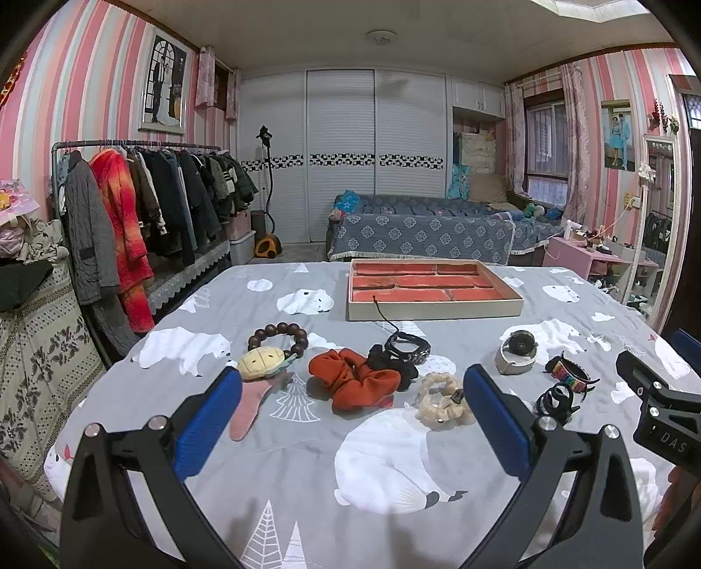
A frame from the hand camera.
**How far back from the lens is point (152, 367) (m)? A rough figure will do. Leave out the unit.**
0.3

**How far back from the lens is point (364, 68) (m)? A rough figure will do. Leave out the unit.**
2.8

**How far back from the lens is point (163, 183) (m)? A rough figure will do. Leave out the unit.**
1.3

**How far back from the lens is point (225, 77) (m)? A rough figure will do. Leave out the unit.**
2.5

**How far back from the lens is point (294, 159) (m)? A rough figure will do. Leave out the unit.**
3.4

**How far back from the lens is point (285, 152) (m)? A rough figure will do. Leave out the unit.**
3.3

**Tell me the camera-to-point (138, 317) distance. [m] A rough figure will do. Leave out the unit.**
1.1

